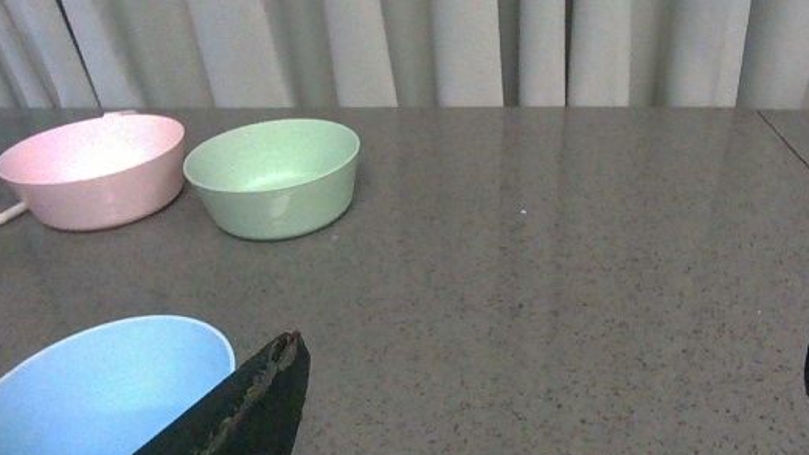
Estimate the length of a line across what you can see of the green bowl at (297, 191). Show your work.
Actual span ≈ 9.9 cm
Opposite edges: (196, 188), (354, 171)
Apparent span = √((354 - 196)² + (188 - 171)²) = 159 px
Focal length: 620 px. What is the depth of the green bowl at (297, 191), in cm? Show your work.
Distance = focal length × actual span / apparent span = 620 × 9.9 / 159 = 38.6 cm
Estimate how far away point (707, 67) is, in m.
0.598
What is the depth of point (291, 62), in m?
0.630
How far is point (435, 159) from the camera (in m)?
0.521
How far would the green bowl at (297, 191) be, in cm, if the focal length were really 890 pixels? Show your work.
Distance = focal length × actual span / apparent span = 890 × 9.9 / 159 = 55.4 cm
